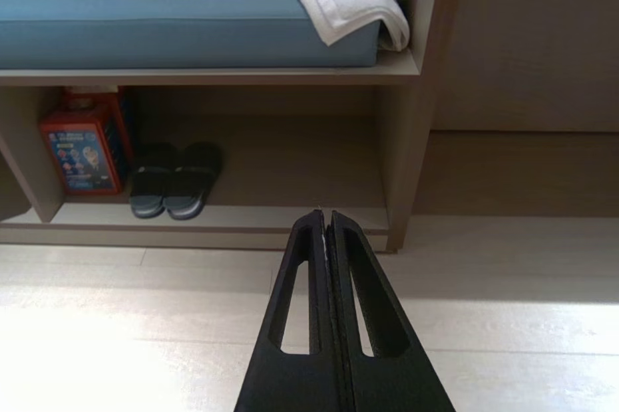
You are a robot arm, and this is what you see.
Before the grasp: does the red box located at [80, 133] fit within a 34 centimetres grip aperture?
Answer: yes
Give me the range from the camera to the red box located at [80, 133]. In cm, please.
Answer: about 94.9 centimetres
